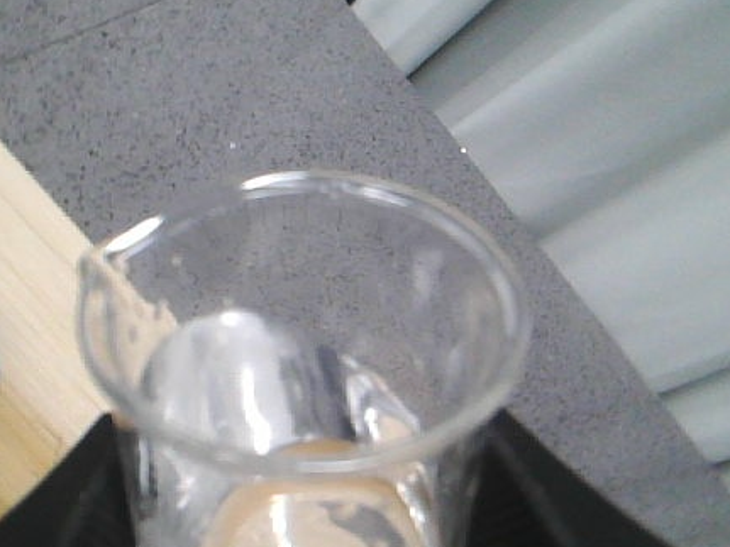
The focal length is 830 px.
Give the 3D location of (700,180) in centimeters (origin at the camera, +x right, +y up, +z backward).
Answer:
(21.8, 6.1, -56.1)

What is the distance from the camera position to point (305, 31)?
0.534 meters

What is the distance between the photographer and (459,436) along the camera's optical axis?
0.076 metres

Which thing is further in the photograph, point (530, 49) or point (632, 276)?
point (632, 276)

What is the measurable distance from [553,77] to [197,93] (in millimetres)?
238

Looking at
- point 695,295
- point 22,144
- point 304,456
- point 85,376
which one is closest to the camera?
point 304,456

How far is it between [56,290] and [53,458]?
0.213 ft

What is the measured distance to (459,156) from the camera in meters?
0.595

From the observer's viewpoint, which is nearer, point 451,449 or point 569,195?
point 451,449

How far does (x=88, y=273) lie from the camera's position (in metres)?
0.098

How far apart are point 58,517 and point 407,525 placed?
35mm

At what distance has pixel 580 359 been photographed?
1.926ft

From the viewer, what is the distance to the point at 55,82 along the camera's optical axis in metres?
0.380

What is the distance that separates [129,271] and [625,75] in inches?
19.50

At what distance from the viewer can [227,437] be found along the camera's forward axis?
0.105 metres

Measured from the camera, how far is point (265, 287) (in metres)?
0.103

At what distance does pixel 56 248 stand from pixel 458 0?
13.22 inches

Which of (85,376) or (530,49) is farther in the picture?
(530,49)

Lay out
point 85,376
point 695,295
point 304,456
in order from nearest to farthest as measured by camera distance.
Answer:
point 304,456 → point 85,376 → point 695,295

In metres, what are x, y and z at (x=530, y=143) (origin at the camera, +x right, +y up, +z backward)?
(0.114, 0.090, -0.581)

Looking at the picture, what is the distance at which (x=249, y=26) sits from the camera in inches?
19.56

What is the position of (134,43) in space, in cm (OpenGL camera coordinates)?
(-12.1, 12.1, -42.6)

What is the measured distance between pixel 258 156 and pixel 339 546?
390 mm
